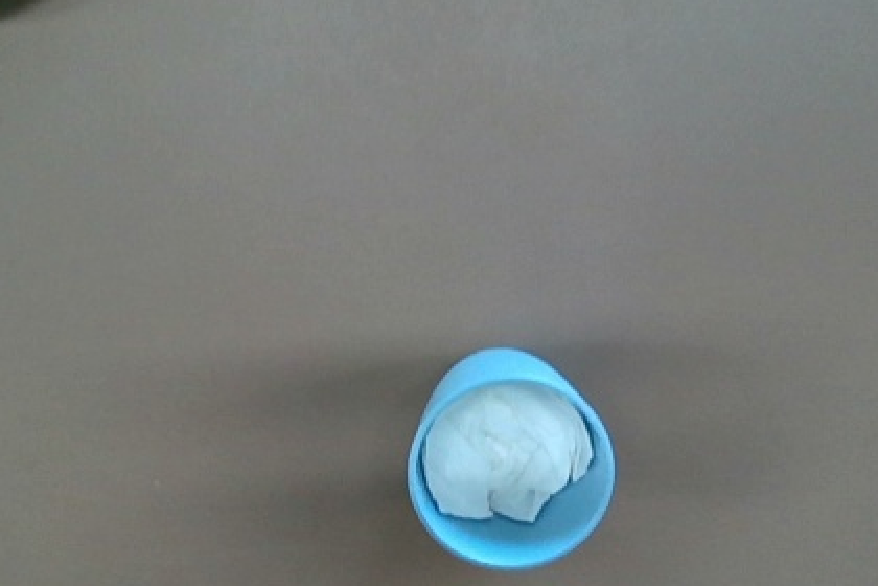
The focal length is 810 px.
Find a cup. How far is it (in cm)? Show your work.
Position in the image: (498, 543)
Endpoints: (433, 392), (582, 541)
Size in pixels = sqrt((582 - 433)**2 + (541 - 392)**2) = 211 px
Actual size ~ 8.1 cm
Distance from the camera = focal length * actual size / size in pixels = 810 * 8.1 / 211 = 31.1 cm
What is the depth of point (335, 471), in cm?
42.0
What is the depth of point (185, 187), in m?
0.39
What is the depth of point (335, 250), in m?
0.40
